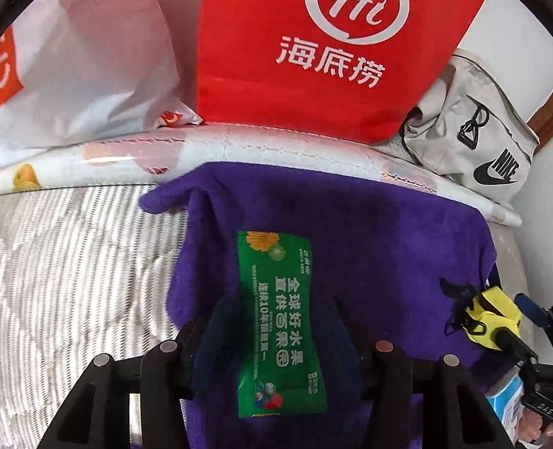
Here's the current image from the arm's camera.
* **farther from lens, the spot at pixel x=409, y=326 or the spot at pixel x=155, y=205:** The spot at pixel x=409, y=326.
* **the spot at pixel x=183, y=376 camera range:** 0.06 m.
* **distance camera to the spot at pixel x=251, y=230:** 0.17 m.
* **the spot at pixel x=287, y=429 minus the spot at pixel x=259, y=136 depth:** -0.07 m.
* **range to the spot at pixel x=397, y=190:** 0.19 m.
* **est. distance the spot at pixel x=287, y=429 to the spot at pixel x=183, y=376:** 0.10 m.
